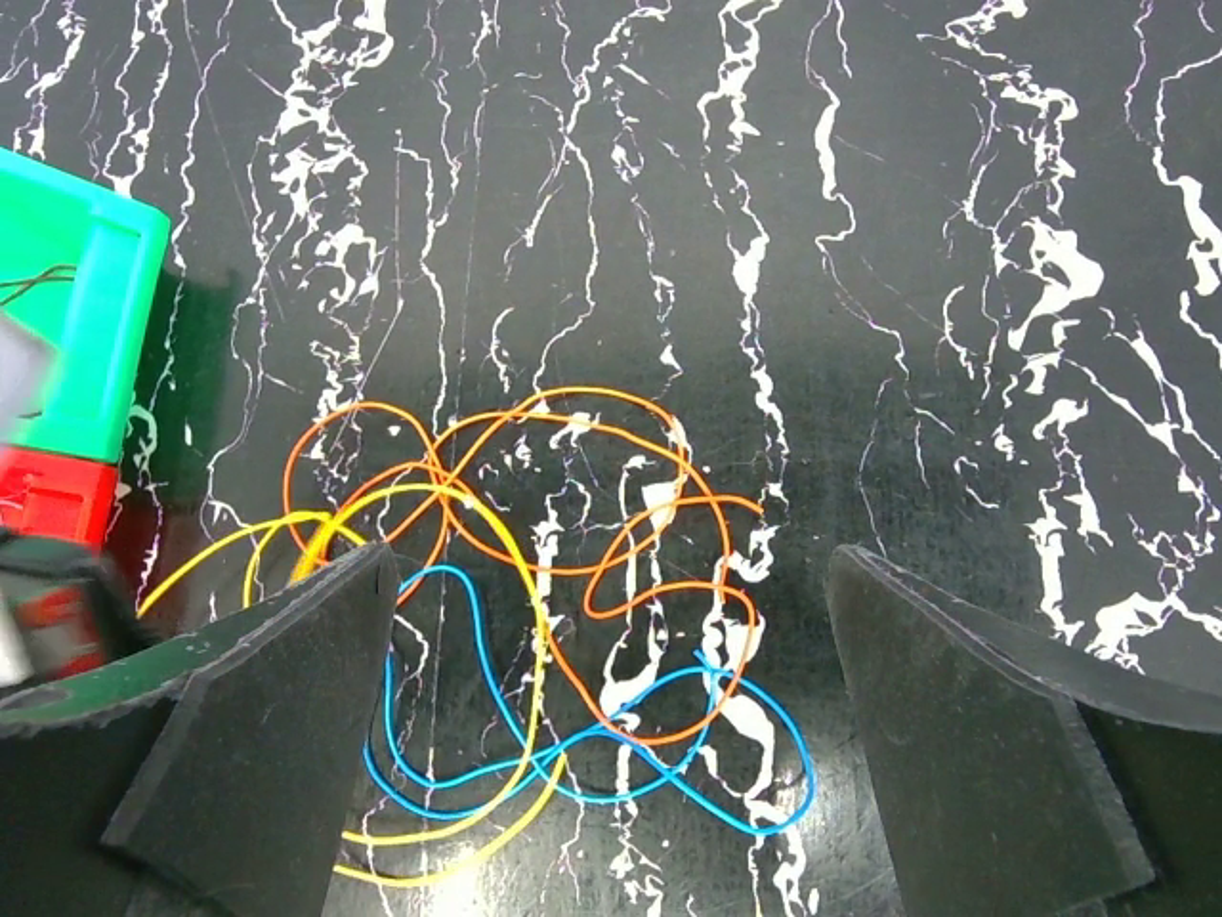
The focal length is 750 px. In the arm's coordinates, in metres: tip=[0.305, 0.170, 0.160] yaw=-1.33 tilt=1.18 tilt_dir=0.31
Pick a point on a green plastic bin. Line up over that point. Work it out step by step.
Green plastic bin: pixel (58, 218)
Going straight down, the gripper lands at: (684, 627)
Error right in the image ≈ -0.270 m
Error up in the image ≈ 0.183 m
Image right, in the arm's axes = (cos(yaw), sin(yaw)) = (cos(-1.33), sin(-1.33)) = (0.238, -0.971)
Image up, in the arm's axes = (-sin(yaw), cos(yaw)) = (0.971, 0.238)
Move = error right × image right + error up × image up = -0.270 × (0.238, -0.971) + 0.183 × (0.971, 0.238) = (0.113, 0.306) m
Goal = tip + move = (0.305, 0.170) + (0.113, 0.306) = (0.418, 0.476) m
Distance to move = √(0.113² + 0.306²) = 0.326 m
Lined up to begin with (within 0.02 m)? 0.326 ≥ 0.02, so no
